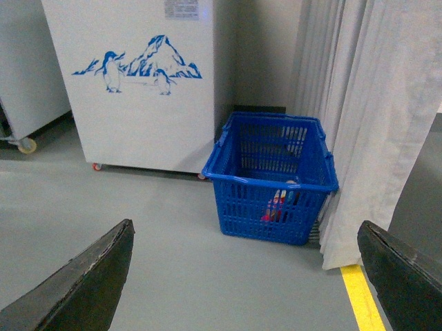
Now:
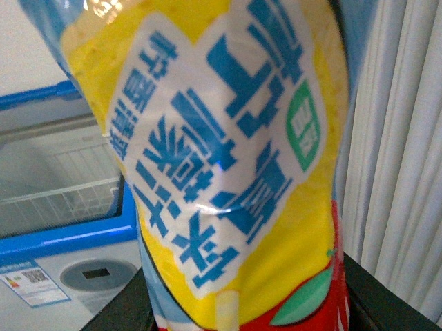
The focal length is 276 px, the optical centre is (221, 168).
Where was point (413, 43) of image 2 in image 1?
out of view
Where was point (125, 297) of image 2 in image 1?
on the gripper
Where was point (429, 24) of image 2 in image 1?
out of view
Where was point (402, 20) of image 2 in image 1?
out of view
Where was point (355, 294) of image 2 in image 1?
on the gripper
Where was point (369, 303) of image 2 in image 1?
on the gripper
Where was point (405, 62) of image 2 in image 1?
out of view
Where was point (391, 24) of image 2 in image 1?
out of view
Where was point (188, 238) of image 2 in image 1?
moved
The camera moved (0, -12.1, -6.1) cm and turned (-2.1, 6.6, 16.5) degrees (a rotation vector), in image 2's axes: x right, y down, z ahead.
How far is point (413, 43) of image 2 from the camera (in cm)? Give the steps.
In image 1: out of view, so can't triangulate
Depth ≈ 32.6 cm
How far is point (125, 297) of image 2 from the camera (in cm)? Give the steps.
In image 1: it moves with the camera, so can't triangulate
Depth ≈ 6.4 cm
